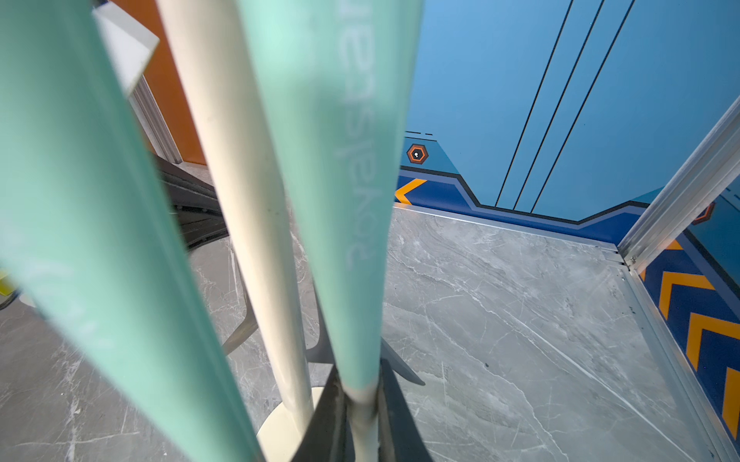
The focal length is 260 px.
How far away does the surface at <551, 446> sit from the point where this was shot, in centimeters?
29 cm or so.

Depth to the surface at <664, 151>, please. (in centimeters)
Maybe 44 cm.

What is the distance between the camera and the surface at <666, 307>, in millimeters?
It's 463 mm away.

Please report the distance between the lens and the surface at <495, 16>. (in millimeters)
Roughly 404 mm.

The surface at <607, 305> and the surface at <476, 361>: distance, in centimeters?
Roughly 26 cm.

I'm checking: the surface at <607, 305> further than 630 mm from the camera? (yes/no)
no

